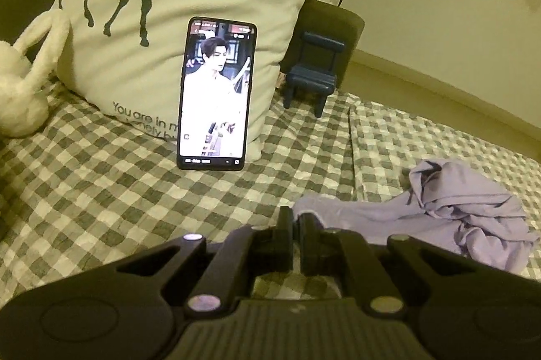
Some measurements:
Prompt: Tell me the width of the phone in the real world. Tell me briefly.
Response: roughly 0.070 metres

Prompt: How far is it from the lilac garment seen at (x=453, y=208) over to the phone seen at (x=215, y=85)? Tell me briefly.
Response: Around 0.270 metres, point to point.

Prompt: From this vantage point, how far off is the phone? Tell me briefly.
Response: 0.297 metres or so.

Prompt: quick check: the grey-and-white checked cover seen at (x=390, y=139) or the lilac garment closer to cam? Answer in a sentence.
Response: The nearer one is the lilac garment.

